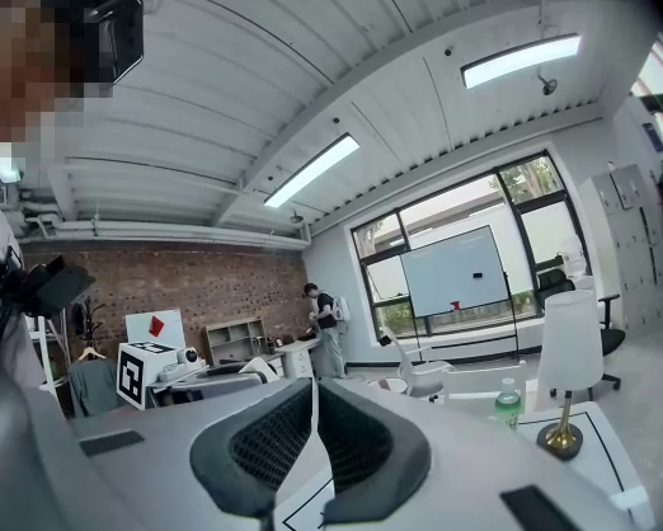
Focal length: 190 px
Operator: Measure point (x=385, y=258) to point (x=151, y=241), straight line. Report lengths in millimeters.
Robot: Point (x=385, y=258) and point (x=151, y=241) sit about 3614 mm from each other.
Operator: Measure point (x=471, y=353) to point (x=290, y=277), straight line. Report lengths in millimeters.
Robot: Point (x=471, y=353) and point (x=290, y=277) sit about 3355 mm from each other.
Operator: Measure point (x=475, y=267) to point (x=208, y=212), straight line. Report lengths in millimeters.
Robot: Point (x=475, y=267) and point (x=208, y=212) sit about 3646 mm from each other.
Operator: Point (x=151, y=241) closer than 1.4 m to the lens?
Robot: No
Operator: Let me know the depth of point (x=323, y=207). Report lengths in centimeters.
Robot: Along the camera's viewing axis, point (x=323, y=207) is 341.5 cm out.
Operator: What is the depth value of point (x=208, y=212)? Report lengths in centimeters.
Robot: The estimated depth of point (x=208, y=212) from the camera is 250.6 cm.
